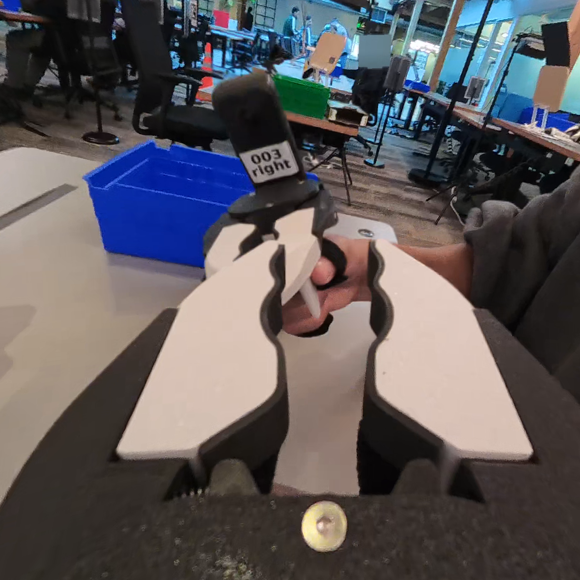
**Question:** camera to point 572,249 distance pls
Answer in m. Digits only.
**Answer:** 0.32

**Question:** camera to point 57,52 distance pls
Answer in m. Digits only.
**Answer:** 3.23

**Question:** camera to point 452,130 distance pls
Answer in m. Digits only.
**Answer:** 4.29

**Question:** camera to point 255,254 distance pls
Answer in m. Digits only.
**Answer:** 0.12

